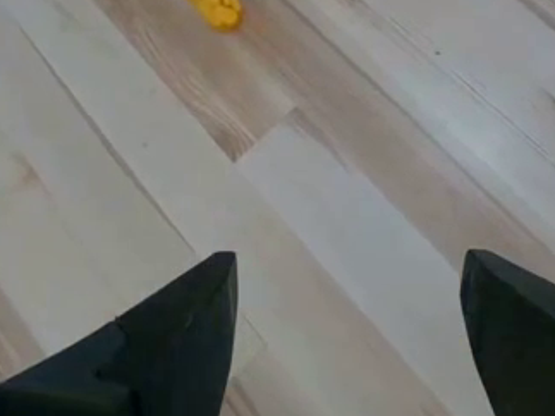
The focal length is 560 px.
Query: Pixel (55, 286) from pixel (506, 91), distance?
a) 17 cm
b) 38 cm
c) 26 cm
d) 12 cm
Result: c
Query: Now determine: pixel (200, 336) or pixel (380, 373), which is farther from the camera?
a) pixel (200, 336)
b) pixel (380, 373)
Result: b
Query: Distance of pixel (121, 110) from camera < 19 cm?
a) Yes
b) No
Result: b
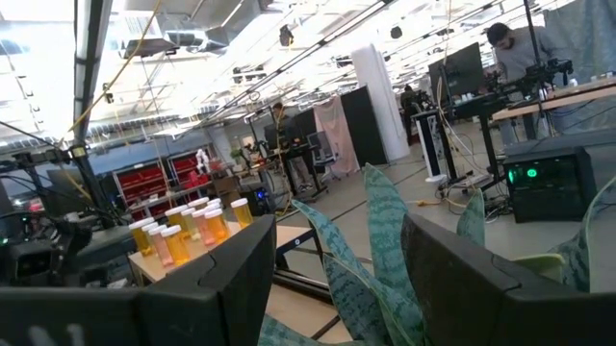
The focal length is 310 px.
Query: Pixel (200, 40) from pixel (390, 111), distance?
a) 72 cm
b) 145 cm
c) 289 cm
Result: c
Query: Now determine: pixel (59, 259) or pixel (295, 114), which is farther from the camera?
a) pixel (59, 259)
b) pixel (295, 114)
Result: b
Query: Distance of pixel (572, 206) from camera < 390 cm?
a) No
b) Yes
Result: b
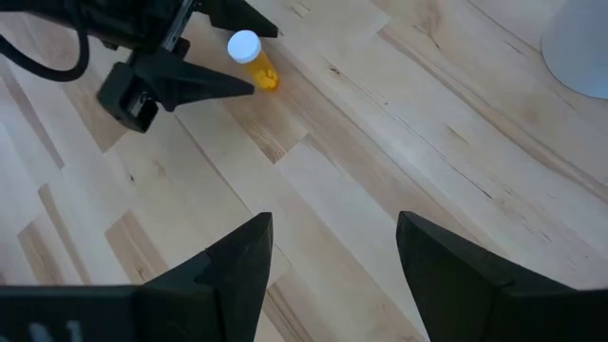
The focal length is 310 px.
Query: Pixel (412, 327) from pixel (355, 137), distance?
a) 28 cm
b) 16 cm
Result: b
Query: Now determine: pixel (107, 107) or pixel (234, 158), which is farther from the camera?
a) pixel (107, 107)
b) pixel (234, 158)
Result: b
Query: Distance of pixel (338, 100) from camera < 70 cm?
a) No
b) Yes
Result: b
